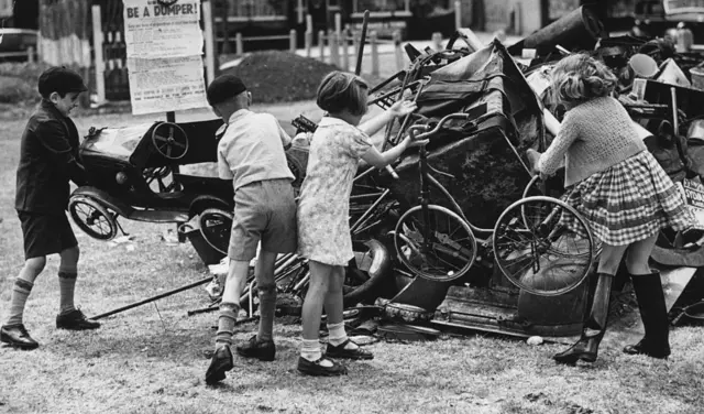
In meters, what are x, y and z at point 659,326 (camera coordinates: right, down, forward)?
(1.80, 0.70, 5.90)

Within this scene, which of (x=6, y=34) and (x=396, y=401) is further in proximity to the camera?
(x=6, y=34)

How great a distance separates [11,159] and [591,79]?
12.4 m

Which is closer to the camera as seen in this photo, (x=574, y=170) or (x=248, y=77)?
(x=574, y=170)

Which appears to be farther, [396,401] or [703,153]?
[703,153]

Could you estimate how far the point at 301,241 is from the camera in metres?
5.71

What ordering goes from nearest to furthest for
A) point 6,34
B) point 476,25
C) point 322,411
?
point 322,411
point 6,34
point 476,25

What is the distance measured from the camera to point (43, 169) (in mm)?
6574

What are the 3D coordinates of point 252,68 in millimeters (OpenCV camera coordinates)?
(-2307, -3199, 23328)

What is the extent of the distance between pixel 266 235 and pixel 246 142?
21.4 inches

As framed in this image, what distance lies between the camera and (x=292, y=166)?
7.81 m

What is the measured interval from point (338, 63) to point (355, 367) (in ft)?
65.8

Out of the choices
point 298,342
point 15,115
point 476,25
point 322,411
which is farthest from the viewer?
point 476,25

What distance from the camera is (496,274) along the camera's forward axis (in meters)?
6.69

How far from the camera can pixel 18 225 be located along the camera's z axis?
432 inches

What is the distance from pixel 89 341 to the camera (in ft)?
22.2

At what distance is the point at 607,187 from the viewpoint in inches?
227

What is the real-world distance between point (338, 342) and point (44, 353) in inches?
76.8

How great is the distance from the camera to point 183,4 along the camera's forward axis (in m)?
9.98

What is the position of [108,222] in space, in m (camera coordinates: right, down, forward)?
(-1.98, 0.13, 8.19)

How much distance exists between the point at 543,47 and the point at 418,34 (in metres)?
25.8

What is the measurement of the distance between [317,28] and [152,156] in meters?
26.3

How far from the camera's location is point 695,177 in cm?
755
